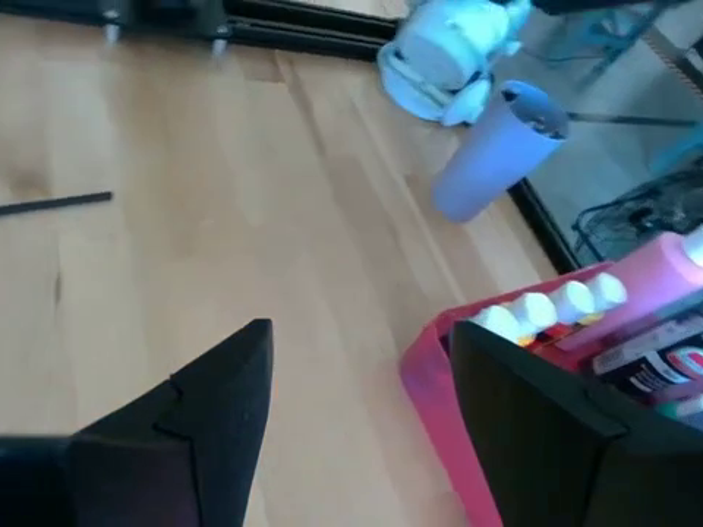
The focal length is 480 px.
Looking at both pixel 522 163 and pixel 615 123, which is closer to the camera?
pixel 522 163

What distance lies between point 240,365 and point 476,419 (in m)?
0.05

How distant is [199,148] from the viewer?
41.7 centimetres

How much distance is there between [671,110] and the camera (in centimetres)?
356.4

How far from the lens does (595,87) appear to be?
324.9 cm

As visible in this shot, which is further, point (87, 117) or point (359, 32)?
point (359, 32)

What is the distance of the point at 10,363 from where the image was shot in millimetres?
268

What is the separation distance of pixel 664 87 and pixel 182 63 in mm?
4358

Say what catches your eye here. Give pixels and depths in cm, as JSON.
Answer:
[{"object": "lilac cup", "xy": [494, 139], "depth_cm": 43.1}]

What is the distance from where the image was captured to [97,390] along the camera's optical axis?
0.28 m

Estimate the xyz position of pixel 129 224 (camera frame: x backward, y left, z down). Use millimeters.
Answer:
(-348, 167, -29)

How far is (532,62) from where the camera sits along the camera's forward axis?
3.05 metres

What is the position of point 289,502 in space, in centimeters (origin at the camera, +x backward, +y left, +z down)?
(-29.5, 3.9, 14.9)

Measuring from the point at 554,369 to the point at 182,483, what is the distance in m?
0.06

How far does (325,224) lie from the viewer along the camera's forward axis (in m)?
0.43

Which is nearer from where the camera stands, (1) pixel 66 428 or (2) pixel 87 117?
(1) pixel 66 428

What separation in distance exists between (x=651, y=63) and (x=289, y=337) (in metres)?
4.67

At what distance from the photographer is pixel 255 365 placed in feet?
0.28
